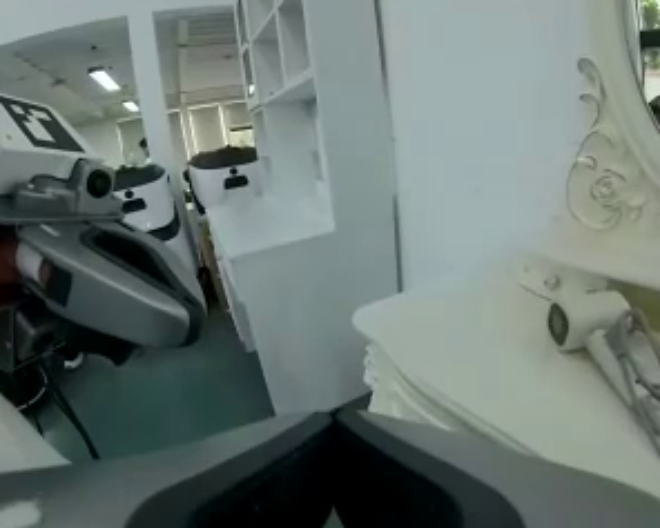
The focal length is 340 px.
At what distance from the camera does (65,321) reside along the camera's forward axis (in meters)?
0.174

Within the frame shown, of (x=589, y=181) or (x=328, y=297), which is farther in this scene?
(x=328, y=297)

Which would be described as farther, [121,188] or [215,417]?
[121,188]

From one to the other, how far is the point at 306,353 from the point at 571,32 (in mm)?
1215

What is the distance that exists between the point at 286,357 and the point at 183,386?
0.872 meters

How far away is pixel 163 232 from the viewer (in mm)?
2140

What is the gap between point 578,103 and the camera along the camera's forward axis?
50.4cm

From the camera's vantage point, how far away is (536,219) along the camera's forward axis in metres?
0.682

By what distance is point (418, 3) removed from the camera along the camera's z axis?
2.692ft

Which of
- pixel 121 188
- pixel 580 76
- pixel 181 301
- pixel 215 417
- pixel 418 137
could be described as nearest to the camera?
pixel 181 301

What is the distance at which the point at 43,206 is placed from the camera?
15.3 centimetres

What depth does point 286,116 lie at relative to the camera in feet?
5.217

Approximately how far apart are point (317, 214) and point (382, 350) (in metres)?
0.877

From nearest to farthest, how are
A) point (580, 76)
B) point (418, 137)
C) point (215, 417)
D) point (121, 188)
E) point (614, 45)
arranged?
point (614, 45), point (580, 76), point (418, 137), point (215, 417), point (121, 188)

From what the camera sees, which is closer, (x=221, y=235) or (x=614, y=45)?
(x=614, y=45)

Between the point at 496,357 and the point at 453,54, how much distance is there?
76.8cm

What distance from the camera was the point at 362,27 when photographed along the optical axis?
0.986 m

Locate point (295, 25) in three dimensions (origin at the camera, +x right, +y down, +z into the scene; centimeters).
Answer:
(-13.8, -92.5, 113.6)

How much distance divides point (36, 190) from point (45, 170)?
0.058 feet

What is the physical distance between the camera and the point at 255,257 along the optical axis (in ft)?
3.447

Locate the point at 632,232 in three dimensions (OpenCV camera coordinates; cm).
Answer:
(53.2, -5.2, 47.0)

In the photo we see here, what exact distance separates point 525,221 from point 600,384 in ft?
1.512

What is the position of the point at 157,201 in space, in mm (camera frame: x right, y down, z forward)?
(-1147, -410, 2076)
